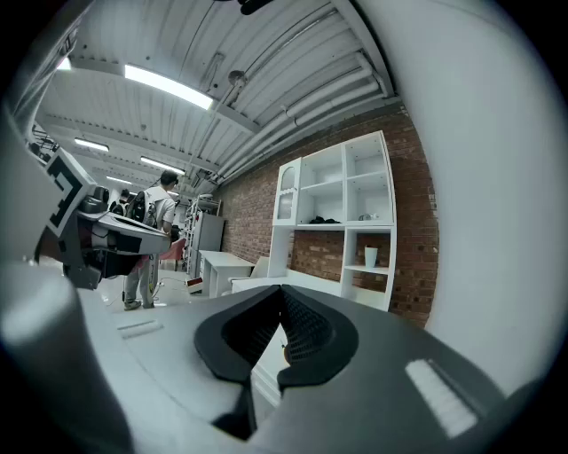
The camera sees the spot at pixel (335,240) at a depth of 1.210 meters.
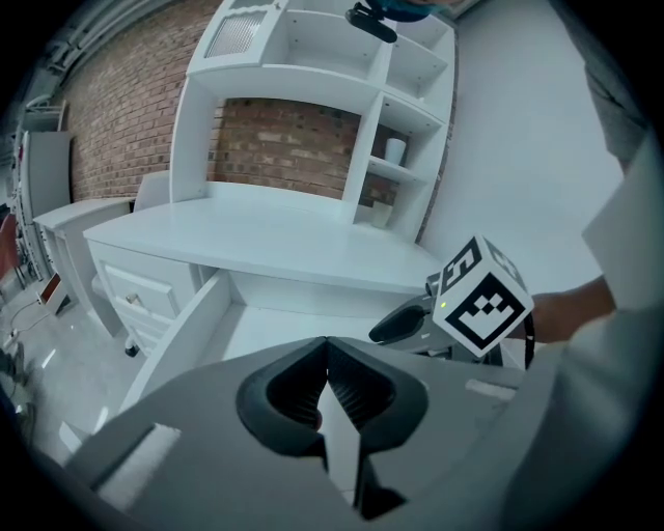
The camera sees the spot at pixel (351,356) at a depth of 0.080 meters.
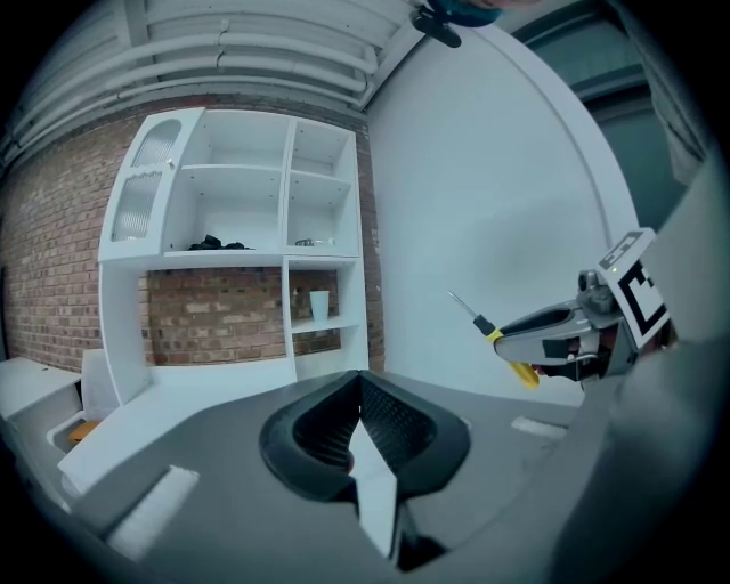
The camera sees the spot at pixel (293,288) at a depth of 0.871 meters.
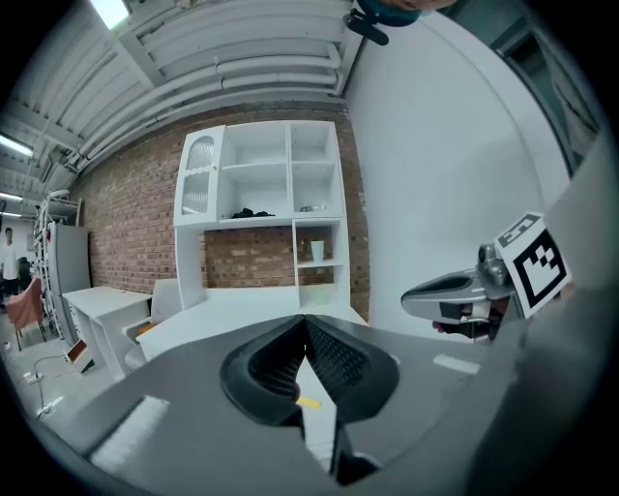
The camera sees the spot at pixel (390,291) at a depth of 0.954 meters.
